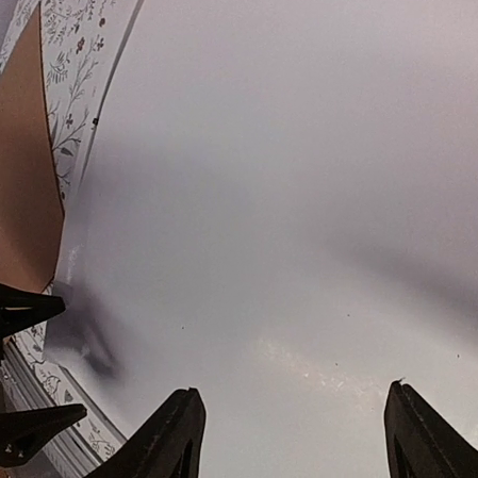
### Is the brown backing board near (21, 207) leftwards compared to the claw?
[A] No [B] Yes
B

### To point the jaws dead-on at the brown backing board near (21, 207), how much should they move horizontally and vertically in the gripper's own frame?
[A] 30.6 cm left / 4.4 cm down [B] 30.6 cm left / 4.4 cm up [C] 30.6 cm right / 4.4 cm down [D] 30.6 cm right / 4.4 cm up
A

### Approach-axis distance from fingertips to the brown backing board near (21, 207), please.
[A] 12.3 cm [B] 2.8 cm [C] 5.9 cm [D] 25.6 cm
D

